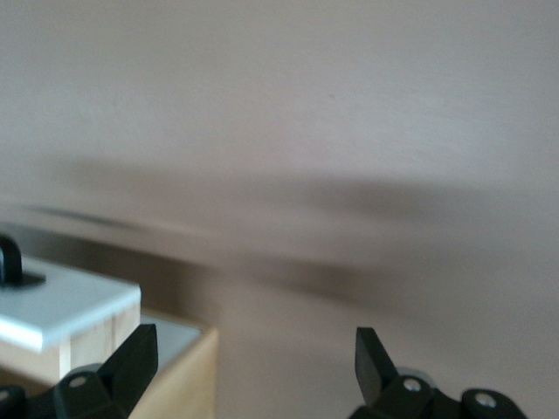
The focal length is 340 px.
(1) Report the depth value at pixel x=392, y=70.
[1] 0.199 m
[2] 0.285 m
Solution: [2] 0.285 m
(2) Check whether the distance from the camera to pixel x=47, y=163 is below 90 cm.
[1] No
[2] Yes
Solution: [2] Yes
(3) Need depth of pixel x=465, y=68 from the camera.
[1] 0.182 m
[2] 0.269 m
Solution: [2] 0.269 m
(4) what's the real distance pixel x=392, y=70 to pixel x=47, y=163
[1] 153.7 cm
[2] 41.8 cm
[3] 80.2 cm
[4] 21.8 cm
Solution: [2] 41.8 cm
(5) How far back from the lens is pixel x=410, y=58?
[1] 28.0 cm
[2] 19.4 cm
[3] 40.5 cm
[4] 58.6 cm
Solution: [1] 28.0 cm
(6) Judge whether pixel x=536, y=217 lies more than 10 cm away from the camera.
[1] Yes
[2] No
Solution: [1] Yes
